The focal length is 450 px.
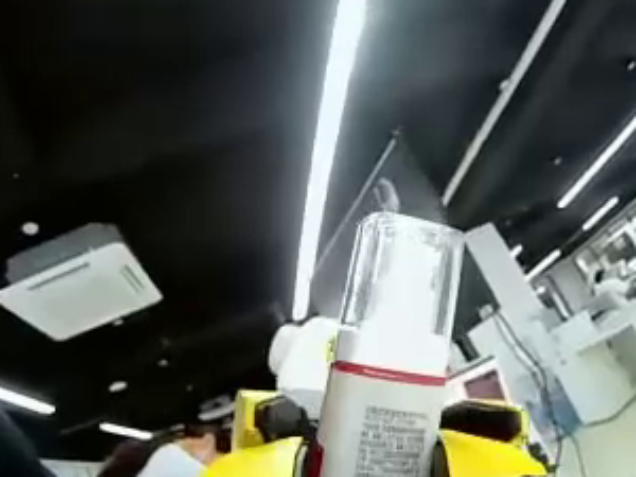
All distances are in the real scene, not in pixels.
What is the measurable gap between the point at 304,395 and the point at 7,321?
352.2 cm

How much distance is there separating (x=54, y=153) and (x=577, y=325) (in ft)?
13.157

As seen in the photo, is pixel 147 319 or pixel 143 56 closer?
pixel 143 56

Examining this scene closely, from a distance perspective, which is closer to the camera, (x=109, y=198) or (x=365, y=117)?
(x=109, y=198)

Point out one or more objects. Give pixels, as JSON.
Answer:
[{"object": "red band", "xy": [391, 374]}]

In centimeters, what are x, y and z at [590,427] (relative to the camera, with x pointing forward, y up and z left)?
(315.3, -167.4, -234.2)

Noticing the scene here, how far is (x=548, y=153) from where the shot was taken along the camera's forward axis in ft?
13.438

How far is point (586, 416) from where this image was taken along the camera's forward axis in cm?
315.2

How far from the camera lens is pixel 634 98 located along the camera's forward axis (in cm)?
373.3

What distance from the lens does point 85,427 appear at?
466.1 cm

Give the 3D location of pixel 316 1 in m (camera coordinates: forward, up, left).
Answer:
(1.956, 1.144, 0.031)

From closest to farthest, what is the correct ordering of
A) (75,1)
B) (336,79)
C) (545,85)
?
(75,1) → (336,79) → (545,85)

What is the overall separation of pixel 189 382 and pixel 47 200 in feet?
10.719

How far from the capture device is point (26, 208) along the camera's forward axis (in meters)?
2.153

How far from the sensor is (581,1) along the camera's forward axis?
239.2 centimetres

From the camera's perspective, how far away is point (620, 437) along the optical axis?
2.472 metres

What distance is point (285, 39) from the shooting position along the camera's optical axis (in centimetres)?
208.4

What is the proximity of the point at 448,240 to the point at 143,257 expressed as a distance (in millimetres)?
3102
